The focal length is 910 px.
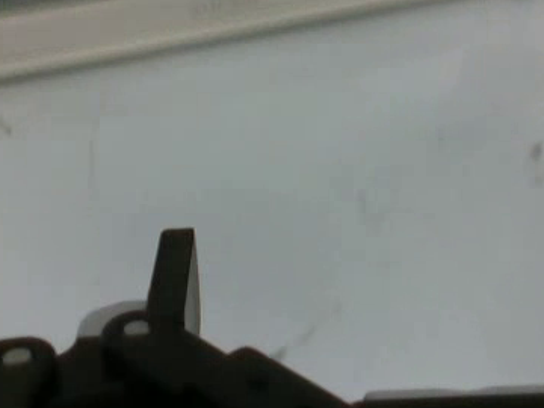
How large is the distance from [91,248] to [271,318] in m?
0.109

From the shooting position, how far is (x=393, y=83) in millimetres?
584

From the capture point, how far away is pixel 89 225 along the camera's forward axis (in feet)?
1.719

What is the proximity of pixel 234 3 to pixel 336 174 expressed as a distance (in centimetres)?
12.3

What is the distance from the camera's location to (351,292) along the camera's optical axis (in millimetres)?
516

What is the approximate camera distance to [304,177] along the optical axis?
54.8 centimetres

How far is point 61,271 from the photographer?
0.508 m

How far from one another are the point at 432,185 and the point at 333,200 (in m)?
0.062

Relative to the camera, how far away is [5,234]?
0.518m

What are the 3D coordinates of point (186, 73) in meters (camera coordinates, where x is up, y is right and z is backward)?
(0.084, -0.055, -0.581)

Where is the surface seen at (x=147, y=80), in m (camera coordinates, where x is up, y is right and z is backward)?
(0.079, -0.080, -0.578)

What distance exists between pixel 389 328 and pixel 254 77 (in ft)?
0.596

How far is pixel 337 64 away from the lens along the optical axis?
589mm

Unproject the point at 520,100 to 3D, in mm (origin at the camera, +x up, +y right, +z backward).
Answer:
(66, 158, -584)

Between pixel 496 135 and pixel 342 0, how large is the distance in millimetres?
129

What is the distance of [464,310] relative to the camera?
516 millimetres

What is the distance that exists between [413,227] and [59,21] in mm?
239

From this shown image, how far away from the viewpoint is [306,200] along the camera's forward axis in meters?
0.541
